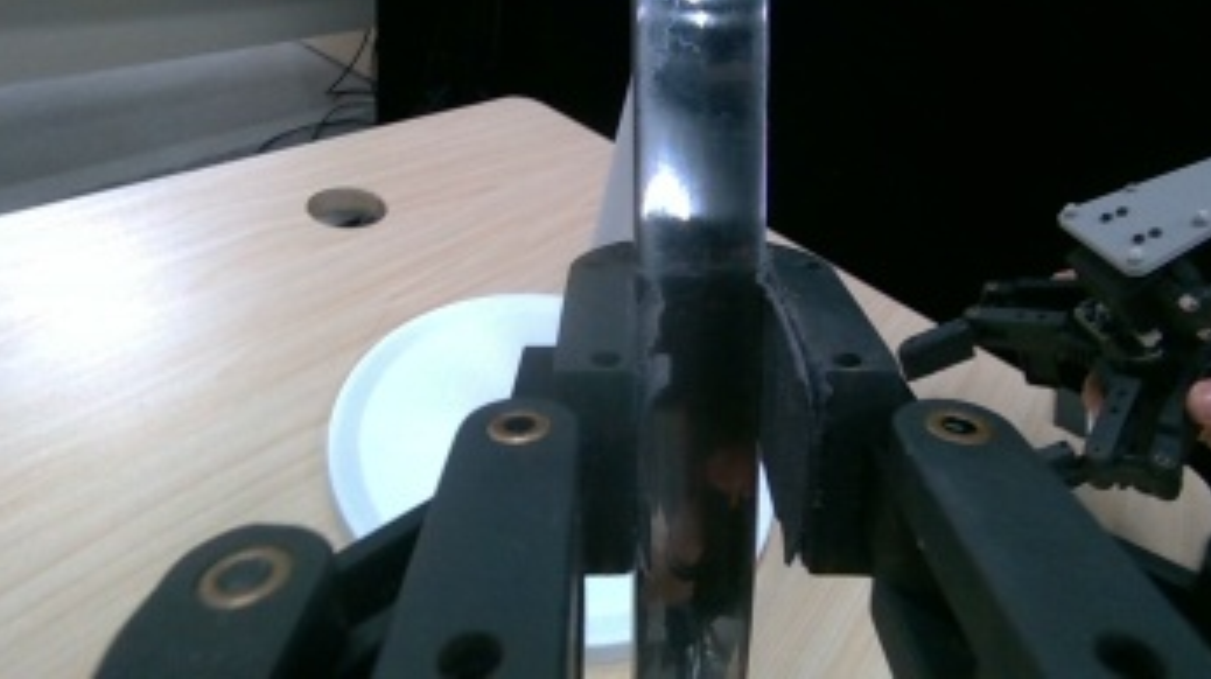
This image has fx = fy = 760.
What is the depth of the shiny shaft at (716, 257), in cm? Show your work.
True size ≈ 1.5 cm
Opposite edges: (638, 257), (761, 257)
Size in the image = 761 − 638 = 123 px
Distance from the camera = focal length × true size / size in the image = 760 × 1.5 / 123 = 9.3 cm
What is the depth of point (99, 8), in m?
1.279
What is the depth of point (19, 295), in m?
0.365
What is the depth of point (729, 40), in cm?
8.8
